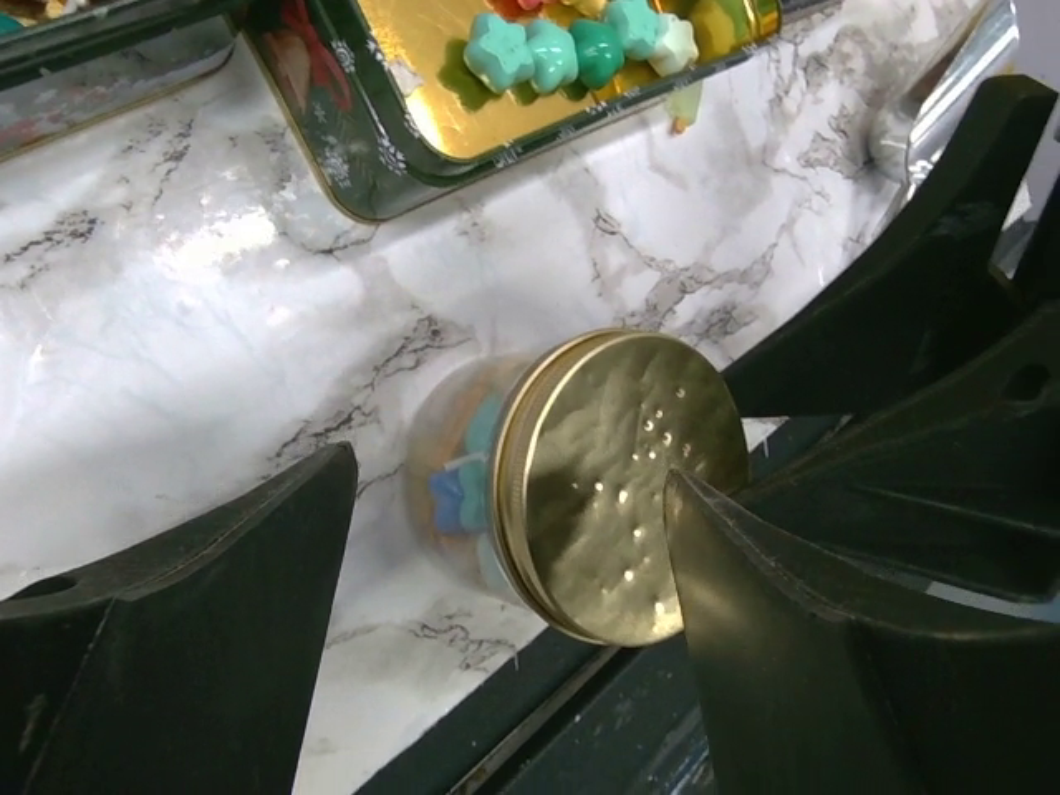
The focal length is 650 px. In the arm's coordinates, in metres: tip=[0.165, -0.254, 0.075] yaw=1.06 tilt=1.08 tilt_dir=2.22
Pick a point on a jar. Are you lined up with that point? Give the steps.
Jar: at (542, 456)
Spot straight below the gripper: (499, 486)
Offset right in the image ≈ 0.008 m
Offset up in the image ≈ 0.007 m
Image right, in the arm's axes = (cos(yaw), sin(yaw)) = (cos(1.06), sin(1.06)) = (0.489, 0.872)
Image up, in the arm's axes = (-sin(yaw), cos(yaw)) = (-0.872, 0.489)
Move = offset right × image right + offset up × image up = 0.008 × (0.489, 0.872) + 0.007 × (-0.872, 0.489) = (-0.002, 0.010) m
Target = tip + move = (0.165, -0.254) + (-0.002, 0.010) = (0.163, -0.244) m
Distance to move = √((-0.002)² + 0.010²) = 0.010 m
Lined up (within 0.02 m)? 0.010 < 0.02, so yes
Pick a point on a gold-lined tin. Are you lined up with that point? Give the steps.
Gold-lined tin: at (461, 120)
Spot straight below the gripper: (499, 486)
Offset right in the image ≈ 0.019 m (measured in the arm's xy plane; from this camera angle, the point appears left of the landing spot)
Offset up in the image ≈ 0.116 m
Image right, in the arm's axes = (cos(yaw), sin(yaw)) = (cos(1.06), sin(1.06)) = (0.489, 0.872)
Image up, in the arm's axes = (-sin(yaw), cos(yaw)) = (-0.872, 0.489)
Move = offset right × image right + offset up × image up = 0.019 × (0.489, 0.872) + 0.116 × (-0.872, 0.489) = (-0.092, 0.073) m
Target = tip + move = (0.165, -0.254) + (-0.092, 0.073) = (0.073, -0.181) m
Distance to move = √((-0.092)² + 0.073²) = 0.117 m
Lined up (within 0.02 m)? 0.117 ≥ 0.02, so no
